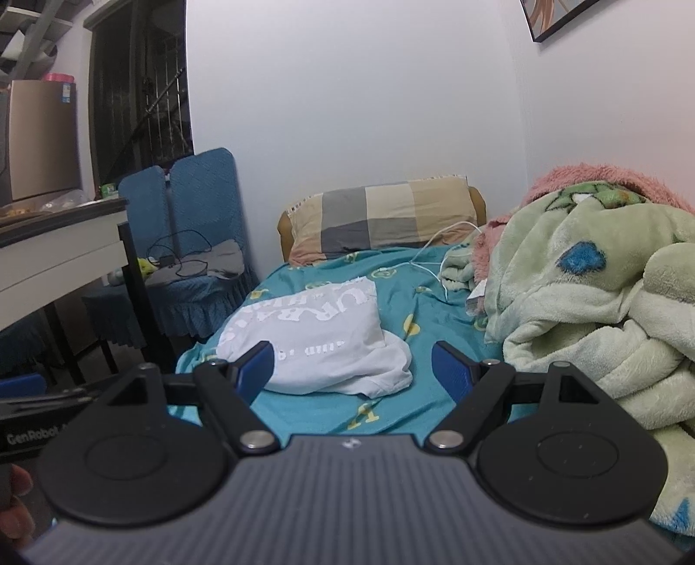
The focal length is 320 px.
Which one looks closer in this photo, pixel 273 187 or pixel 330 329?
pixel 330 329

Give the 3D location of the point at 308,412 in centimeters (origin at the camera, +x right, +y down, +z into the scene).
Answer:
(-6.1, 18.8, 39.9)

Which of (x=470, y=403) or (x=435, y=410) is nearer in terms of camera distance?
(x=470, y=403)

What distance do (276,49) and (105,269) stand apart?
46.65 inches

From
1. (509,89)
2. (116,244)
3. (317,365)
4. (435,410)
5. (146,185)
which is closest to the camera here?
(435,410)

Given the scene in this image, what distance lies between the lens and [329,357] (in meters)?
0.444

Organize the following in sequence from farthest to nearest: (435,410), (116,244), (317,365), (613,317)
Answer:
(116,244), (317,365), (435,410), (613,317)

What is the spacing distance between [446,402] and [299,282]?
0.608 meters

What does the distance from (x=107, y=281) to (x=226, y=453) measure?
1613mm

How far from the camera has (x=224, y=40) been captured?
120.3cm

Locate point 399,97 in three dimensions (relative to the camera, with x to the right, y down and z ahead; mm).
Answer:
(198, -743, 1237)

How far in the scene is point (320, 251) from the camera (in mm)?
1098

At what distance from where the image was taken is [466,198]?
1169mm

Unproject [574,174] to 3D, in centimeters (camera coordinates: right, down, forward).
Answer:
(40.6, -17.7, 47.3)

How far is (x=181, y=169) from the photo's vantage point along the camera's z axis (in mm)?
1363

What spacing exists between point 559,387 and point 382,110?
4.569ft

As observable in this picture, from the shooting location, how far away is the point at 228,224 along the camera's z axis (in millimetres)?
1412

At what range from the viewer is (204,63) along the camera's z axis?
4.085ft

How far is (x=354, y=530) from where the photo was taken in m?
0.035

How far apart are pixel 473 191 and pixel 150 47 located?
2017 mm

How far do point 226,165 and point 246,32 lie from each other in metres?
0.691

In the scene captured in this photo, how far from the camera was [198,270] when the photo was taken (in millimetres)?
1129

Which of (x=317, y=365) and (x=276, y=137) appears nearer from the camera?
(x=317, y=365)
